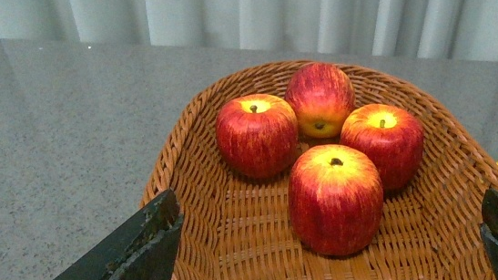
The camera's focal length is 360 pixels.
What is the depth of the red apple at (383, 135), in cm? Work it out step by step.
Real size ≈ 6.7 cm
Opposite edges: (359, 108), (415, 171)
Size in the image = sqrt((415 - 359)^2 + (171 - 108)^2) = 84 px
Distance = focal length * real size / size in the image = 360 * 6.7 / 84 = 28.7 cm
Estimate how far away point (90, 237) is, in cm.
27.8
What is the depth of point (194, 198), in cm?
26.8
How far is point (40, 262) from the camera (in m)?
0.258
